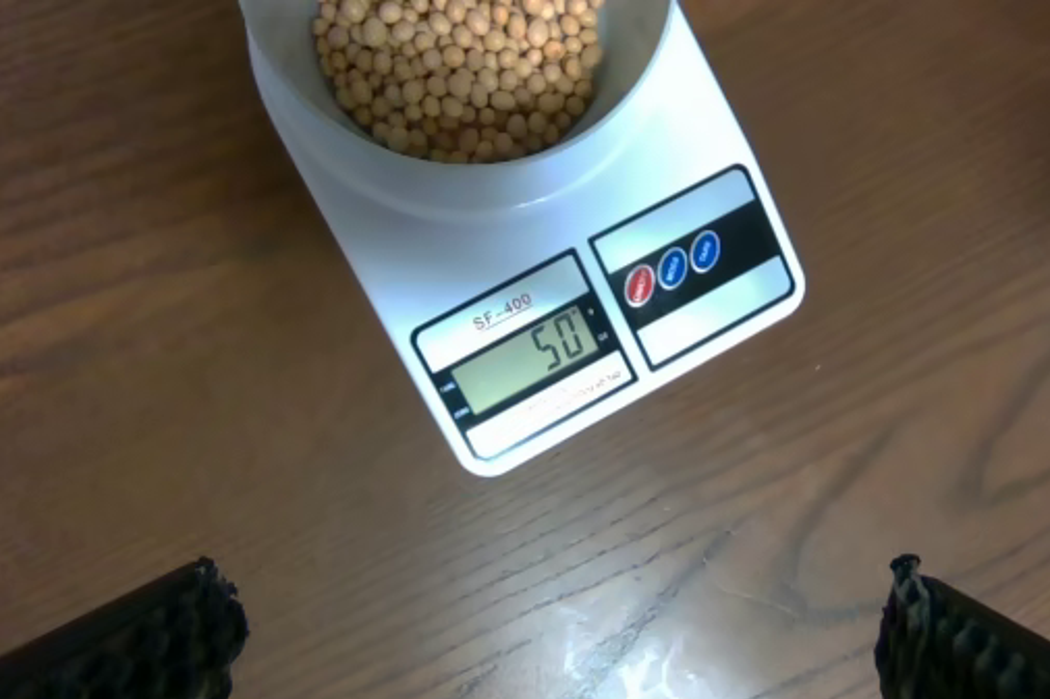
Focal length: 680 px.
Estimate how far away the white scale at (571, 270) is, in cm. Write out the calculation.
Physical span: about 15.0 cm
Opposite edges: (345, 252), (703, 59)
Span in the image = sqrt((703 - 345)^2 + (252 - 59)^2) = 407 px
Distance = focal length * physical span / span in the image = 680 * 15.0 / 407 = 25.1 cm
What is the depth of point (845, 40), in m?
0.284
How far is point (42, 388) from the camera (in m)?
0.240
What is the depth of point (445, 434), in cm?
24.4
